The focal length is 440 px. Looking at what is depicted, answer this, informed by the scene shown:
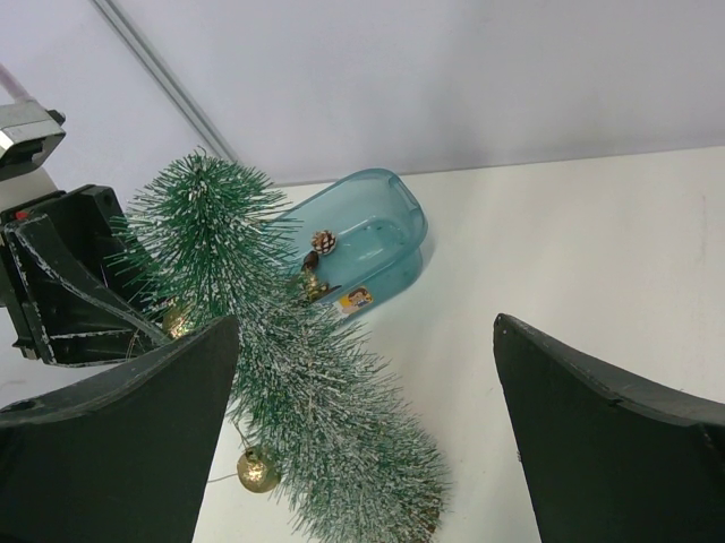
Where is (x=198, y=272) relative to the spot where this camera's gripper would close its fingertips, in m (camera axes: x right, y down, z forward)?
(-0.073, -0.018, 0.045)

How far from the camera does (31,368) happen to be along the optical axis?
0.752 metres

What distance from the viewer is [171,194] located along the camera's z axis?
0.578 feet

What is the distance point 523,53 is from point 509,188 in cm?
19.0

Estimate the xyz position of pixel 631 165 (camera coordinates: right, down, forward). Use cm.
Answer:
(36.7, -15.1, 60.9)

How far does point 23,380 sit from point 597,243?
92.0 centimetres

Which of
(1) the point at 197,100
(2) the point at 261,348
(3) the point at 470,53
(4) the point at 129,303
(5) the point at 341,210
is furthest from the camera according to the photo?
(1) the point at 197,100

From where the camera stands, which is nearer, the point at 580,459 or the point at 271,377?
the point at 580,459

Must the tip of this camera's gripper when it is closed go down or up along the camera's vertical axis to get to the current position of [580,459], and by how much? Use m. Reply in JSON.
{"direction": "down", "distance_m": 0.021}

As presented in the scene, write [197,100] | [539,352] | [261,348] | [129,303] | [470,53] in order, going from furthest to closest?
[197,100]
[470,53]
[129,303]
[261,348]
[539,352]

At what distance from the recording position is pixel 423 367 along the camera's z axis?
551mm

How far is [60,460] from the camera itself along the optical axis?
64 millimetres

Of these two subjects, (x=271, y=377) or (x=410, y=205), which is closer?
(x=271, y=377)

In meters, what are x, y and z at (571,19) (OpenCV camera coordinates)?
(0.251, -0.313, 0.538)

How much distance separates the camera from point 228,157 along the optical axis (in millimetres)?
1015

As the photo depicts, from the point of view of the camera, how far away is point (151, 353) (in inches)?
4.21

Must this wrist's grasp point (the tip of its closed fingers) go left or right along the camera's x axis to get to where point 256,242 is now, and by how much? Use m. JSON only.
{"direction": "left", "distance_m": 0.048}

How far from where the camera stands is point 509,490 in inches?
16.59

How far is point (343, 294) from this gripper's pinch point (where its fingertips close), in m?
0.449

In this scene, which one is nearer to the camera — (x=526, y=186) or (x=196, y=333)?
(x=196, y=333)

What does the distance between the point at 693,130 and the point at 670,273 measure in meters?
0.238

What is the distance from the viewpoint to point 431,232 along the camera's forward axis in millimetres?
699

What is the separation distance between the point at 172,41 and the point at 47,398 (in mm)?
925

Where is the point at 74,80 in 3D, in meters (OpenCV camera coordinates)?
(-0.522, -0.345, 0.779)

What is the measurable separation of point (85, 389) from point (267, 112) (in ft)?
2.864

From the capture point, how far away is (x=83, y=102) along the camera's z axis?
79.3 centimetres

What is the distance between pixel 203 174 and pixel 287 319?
3.50 inches
